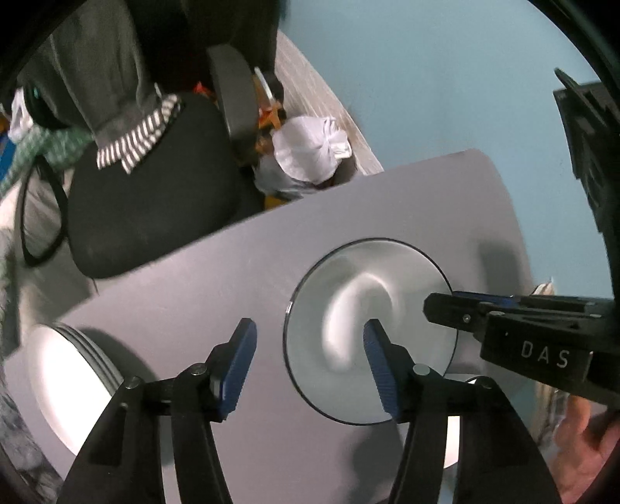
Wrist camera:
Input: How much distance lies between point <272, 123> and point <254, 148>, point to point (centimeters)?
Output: about 40.4 centimeters
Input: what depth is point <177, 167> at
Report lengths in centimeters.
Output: about 39.2 centimeters
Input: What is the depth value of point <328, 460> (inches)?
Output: about 7.1 inches
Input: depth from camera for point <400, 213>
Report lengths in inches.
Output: about 8.4 inches
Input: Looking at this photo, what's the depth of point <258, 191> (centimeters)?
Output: about 66.6 centimeters
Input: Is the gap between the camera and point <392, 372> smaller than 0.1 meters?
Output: yes
